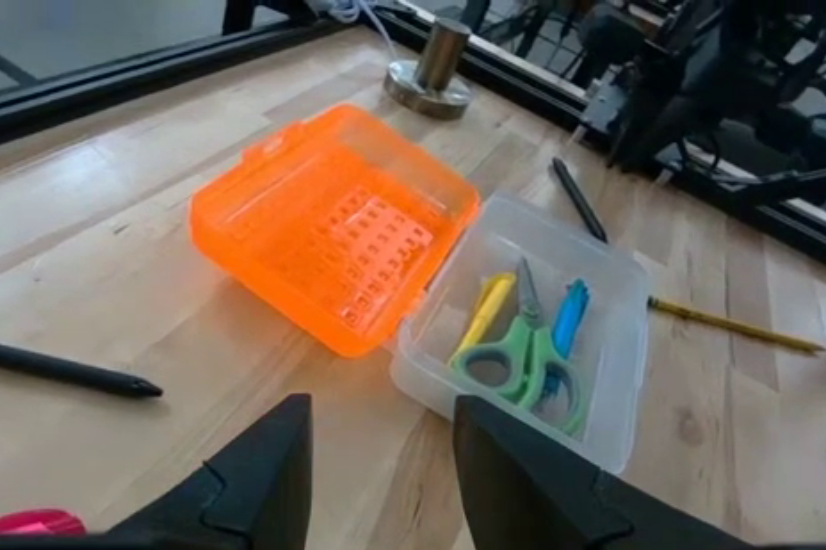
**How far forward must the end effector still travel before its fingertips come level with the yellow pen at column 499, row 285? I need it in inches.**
~11.2in

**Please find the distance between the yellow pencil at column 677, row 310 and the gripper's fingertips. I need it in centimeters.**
~44.6cm

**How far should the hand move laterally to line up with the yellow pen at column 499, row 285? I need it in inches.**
Right 3.9in

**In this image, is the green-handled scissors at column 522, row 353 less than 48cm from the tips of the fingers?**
Yep

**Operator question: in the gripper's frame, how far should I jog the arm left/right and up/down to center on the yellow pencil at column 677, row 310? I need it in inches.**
Right 10.4in, down 3.6in

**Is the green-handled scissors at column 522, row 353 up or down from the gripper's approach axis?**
Down

